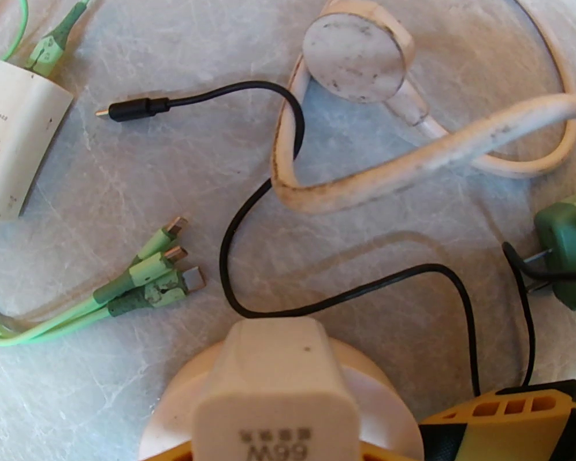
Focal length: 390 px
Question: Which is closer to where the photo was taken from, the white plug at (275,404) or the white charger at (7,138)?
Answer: The white plug

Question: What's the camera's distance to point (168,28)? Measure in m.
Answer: Approx. 0.134 metres

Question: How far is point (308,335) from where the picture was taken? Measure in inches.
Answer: Approx. 3.2 inches

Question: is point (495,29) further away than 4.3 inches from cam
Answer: Yes

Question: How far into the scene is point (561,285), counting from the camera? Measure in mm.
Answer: Approx. 126 millimetres

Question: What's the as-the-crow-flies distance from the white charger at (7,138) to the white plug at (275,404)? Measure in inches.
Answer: Approx. 5.1 inches

